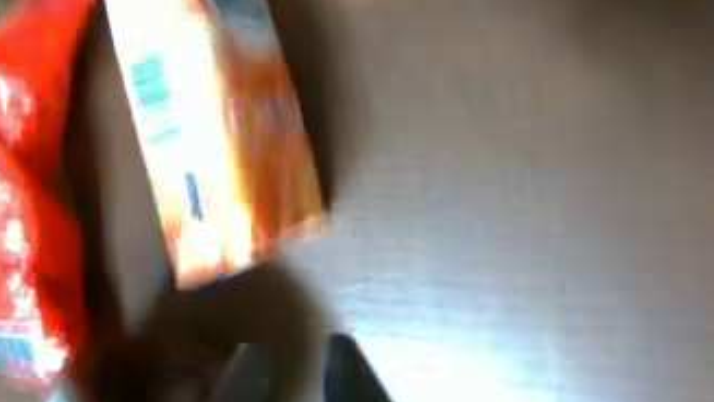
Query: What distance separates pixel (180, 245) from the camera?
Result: 0.165 metres
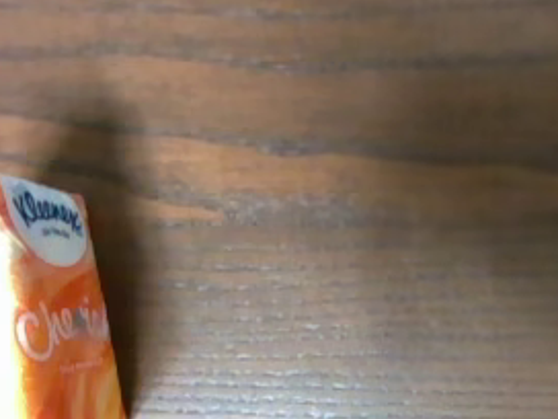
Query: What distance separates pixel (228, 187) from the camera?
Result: 0.208 metres
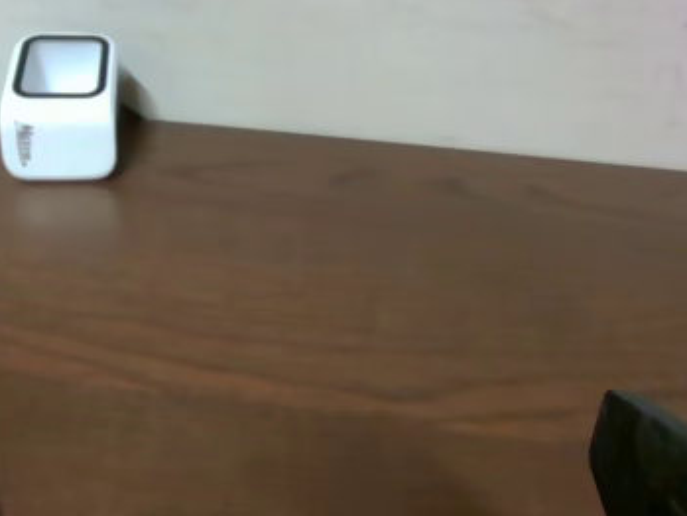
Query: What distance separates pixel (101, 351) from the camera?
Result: 0.333 metres
